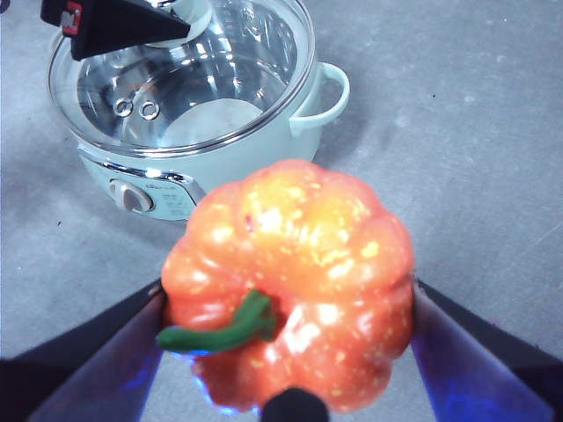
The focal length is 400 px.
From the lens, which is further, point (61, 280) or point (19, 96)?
point (19, 96)

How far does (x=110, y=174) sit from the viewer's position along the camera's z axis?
1.103ft

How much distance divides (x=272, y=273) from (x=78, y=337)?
0.047 m

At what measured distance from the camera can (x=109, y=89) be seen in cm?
42.1

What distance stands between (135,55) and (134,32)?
124mm

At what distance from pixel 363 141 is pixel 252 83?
5.78 inches

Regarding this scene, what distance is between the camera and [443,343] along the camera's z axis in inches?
3.70

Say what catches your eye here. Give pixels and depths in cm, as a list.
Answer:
- pumpkin (290, 285): 10.5 cm

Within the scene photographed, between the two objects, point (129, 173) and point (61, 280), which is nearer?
point (129, 173)

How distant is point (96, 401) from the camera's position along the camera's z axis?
0.052 meters

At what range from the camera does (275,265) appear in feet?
0.347

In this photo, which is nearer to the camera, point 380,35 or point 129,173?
point 129,173

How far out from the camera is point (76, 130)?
33.2 centimetres

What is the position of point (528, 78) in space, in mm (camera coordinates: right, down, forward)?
(295, -162, 490)

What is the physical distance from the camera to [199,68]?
469 millimetres

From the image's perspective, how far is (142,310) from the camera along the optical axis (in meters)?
0.096

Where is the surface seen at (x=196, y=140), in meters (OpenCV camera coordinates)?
(-0.108, -0.081, 0.465)
